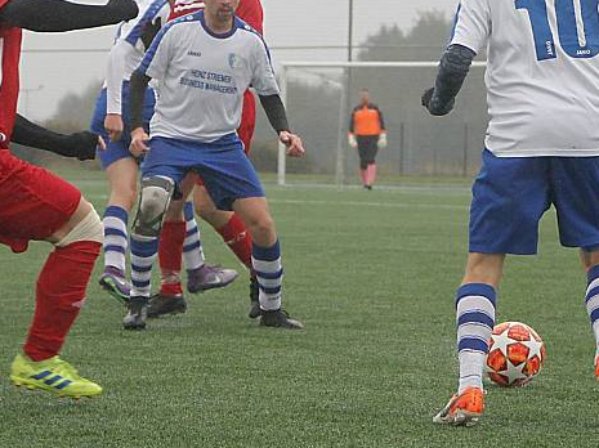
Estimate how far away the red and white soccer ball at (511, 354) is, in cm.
995.3
